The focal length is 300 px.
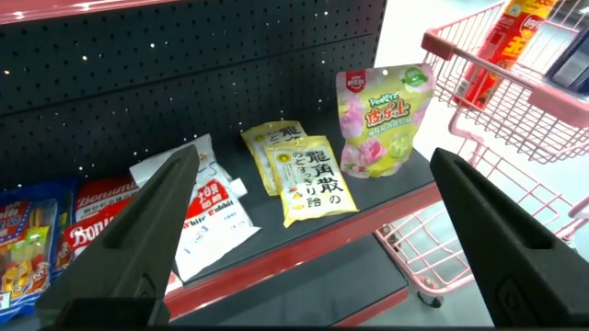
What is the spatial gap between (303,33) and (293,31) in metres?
0.022

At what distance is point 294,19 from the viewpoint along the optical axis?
55.7 centimetres

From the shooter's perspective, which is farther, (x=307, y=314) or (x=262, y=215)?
(x=307, y=314)

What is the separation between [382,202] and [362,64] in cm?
33.1

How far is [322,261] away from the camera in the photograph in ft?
2.935

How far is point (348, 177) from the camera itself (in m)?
0.586

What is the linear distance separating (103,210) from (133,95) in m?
0.200

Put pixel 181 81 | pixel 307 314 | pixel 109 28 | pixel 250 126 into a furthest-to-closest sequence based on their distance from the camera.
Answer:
1. pixel 307 314
2. pixel 250 126
3. pixel 181 81
4. pixel 109 28

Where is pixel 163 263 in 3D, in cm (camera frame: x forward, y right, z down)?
(9.3, -4.0, 2.9)

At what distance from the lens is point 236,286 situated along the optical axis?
18.74 inches

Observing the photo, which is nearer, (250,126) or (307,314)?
(250,126)

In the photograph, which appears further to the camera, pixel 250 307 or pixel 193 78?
pixel 250 307

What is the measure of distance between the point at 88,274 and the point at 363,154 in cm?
51.0

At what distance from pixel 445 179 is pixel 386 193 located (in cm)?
45.9

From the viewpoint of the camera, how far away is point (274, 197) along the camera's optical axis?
55.2 centimetres

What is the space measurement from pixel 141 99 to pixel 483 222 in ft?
1.851

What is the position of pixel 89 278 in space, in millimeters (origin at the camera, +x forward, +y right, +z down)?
(69, -47, 25)

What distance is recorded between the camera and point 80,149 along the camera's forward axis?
539 mm

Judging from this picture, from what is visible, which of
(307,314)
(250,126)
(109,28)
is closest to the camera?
(109,28)

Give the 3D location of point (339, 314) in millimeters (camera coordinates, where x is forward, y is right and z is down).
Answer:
(802, 121, 383)

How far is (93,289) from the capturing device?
0.066 metres

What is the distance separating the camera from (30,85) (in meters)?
0.448

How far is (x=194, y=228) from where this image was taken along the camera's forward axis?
47.1cm
